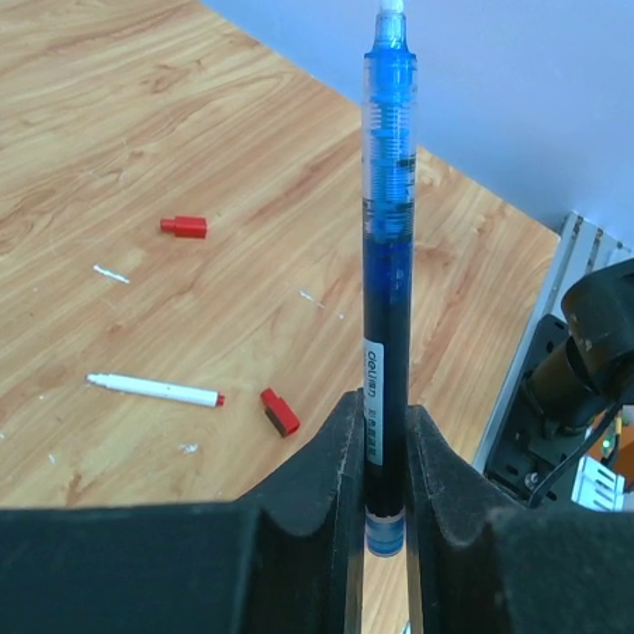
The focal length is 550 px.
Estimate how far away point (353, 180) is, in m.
0.56
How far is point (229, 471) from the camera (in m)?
0.34
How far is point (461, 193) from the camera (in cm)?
62.0
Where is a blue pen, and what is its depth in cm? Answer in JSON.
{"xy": [388, 108], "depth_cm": 9.1}
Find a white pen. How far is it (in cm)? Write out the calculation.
Position in the image: (132, 385)
Endpoints: (87, 377), (224, 401)
Size in pixels = √((224 − 87)² + (401 − 377)²) = 139 px
Physical size ≈ 8.4 cm
Depth = focal length × physical size / size in pixels = 550 × 8.4 / 139 = 33.2 cm
